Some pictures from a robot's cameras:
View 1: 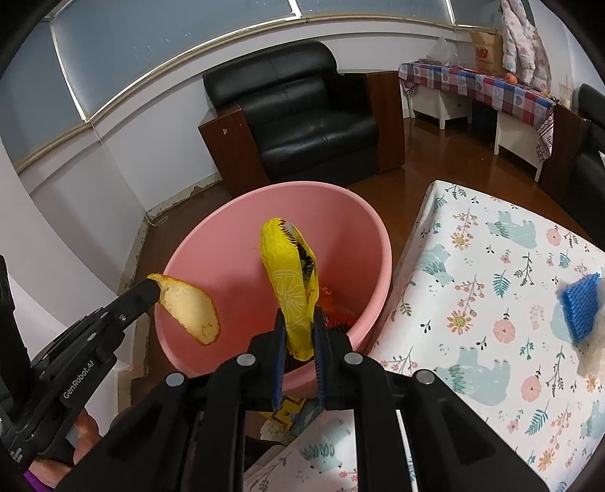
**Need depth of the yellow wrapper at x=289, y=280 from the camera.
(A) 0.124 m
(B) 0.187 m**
A

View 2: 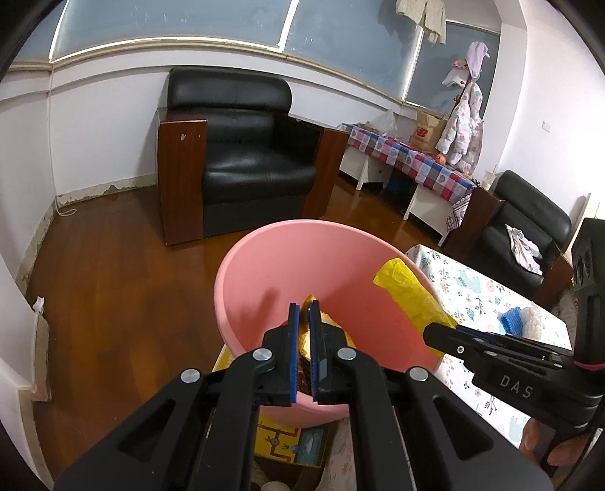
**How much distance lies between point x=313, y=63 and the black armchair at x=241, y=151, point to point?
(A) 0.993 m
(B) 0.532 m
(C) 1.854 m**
A

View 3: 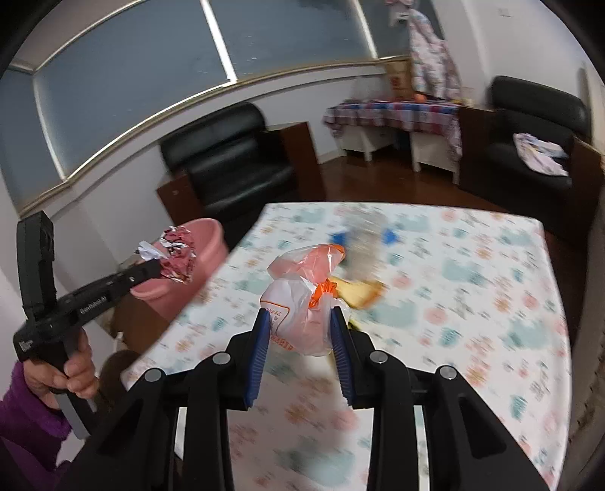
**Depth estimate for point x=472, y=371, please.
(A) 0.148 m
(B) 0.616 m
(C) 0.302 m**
A

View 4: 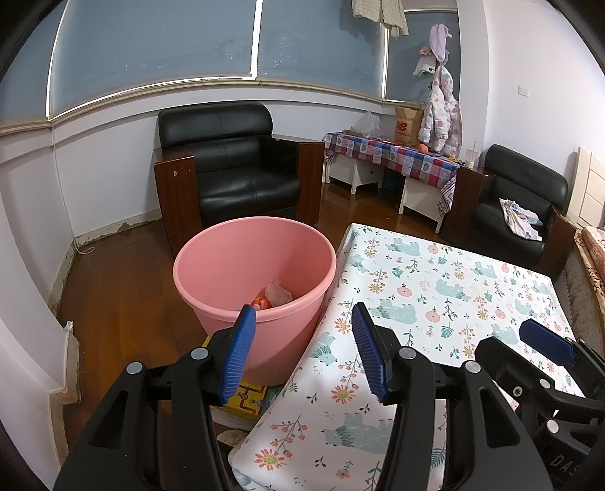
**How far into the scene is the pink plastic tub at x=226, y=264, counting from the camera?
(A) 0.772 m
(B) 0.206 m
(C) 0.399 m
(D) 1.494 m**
C

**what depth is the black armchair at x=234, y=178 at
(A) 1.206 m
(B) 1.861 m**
A

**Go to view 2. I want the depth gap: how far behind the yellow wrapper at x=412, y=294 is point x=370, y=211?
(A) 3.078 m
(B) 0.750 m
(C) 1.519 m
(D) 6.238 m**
C

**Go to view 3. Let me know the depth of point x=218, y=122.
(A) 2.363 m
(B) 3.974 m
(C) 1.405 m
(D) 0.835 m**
C

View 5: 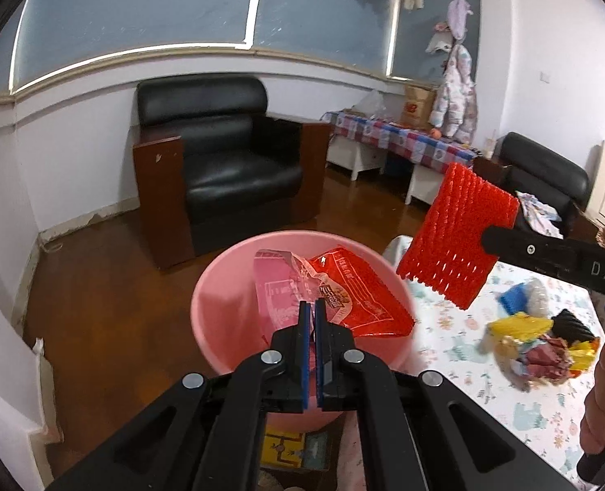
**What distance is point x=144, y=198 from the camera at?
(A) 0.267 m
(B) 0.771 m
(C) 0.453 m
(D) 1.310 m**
B

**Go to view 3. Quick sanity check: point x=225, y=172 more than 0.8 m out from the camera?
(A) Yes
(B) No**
A

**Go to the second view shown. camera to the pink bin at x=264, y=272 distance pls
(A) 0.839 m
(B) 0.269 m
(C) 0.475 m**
B

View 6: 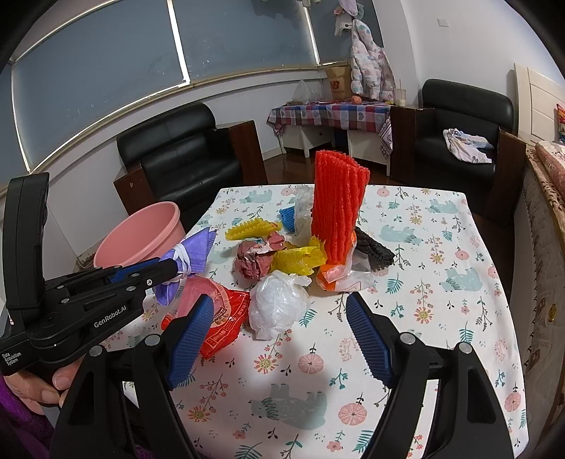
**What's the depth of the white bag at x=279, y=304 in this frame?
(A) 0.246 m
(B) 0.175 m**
B

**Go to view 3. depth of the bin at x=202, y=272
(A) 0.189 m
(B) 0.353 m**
B

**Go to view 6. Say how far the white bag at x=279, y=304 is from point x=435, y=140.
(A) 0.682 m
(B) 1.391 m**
B

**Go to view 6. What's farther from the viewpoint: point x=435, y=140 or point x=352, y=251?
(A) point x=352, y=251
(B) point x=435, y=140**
B

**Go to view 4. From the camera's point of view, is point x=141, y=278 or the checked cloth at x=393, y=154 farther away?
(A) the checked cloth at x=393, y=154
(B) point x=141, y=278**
A

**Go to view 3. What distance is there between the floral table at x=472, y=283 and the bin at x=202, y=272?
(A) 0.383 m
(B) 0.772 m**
A

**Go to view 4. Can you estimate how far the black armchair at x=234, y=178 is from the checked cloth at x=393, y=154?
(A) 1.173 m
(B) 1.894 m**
A

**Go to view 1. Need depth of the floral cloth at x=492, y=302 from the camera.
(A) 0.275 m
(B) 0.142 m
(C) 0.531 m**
B

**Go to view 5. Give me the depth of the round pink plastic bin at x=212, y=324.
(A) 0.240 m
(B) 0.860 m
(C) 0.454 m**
A

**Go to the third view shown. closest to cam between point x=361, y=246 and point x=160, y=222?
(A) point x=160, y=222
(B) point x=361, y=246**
B

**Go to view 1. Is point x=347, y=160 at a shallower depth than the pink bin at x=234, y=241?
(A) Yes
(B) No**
B

